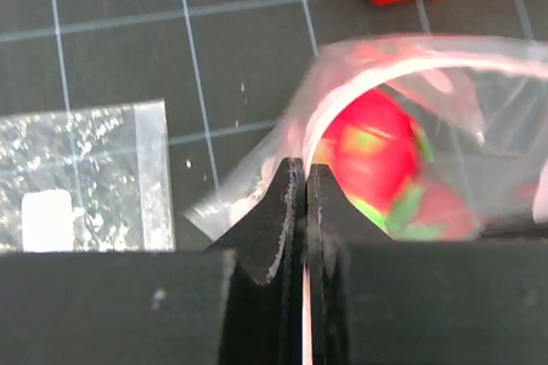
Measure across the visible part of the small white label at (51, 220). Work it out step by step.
True size ≈ 3.7 cm
Endpoints: (21, 222), (72, 219)
Size in pixels = √((72 − 21)² + (222 − 219)²) = 51 px
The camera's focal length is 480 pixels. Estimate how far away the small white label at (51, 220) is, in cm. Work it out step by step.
Distance = focal length × true size ÷ size in pixels = 480 × 3.7 ÷ 51 = 34.8 cm
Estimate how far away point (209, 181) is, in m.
0.39
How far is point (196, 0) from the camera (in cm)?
41.2
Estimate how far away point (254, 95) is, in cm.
40.6
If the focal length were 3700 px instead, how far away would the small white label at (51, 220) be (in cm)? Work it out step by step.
Distance = focal length × true size ÷ size in pixels = 3700 × 3.7 ÷ 51 = 268.4 cm
